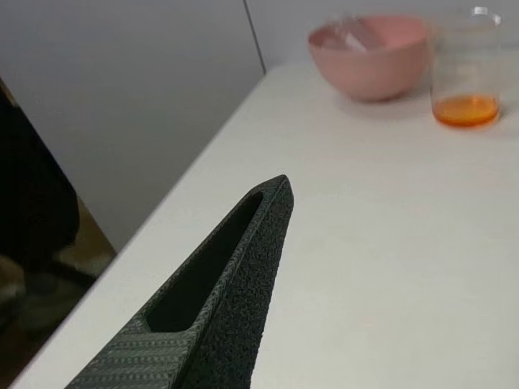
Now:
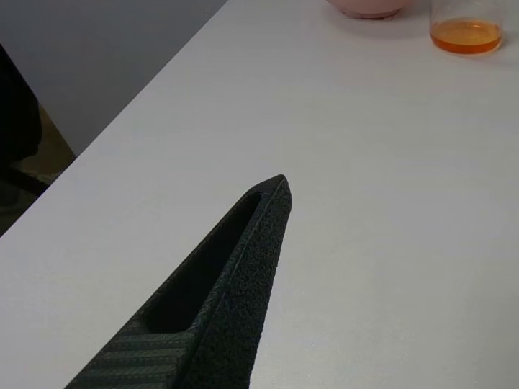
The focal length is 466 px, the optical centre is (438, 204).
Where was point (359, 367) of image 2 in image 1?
out of view
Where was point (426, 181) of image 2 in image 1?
[435, 252]
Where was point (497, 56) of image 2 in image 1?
[495, 127]
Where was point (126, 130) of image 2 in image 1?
[160, 223]
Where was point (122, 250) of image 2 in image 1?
hidden
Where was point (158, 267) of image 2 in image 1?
hidden
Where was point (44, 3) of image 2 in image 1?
[87, 110]
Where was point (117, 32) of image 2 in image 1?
[149, 128]
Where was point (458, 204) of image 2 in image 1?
[465, 271]
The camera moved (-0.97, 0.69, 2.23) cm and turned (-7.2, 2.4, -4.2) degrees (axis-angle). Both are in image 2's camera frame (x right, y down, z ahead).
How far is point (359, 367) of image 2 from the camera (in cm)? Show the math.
In image 1: out of view, so can't triangulate
Estimated depth ≈ 22.4 cm
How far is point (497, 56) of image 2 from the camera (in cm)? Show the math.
In image 1: (495, 127)
Lens distortion: small
Corrected for the turn = (495, 127) rotated by (7.2, -2.4, 4.2) degrees = (484, 70)
Parallax in y = 70 - 56 = 14 px
Pixels from centre = 70 - 204 = -134 px
Depth = (focal length · move down - pixels from centre · move ahead) / parallax = (466 · 0.69 - (-134) · 2.23) / 14 = (321.54 - (-298.82)) / 14 = 620.36 / 14 = 44.3 cm
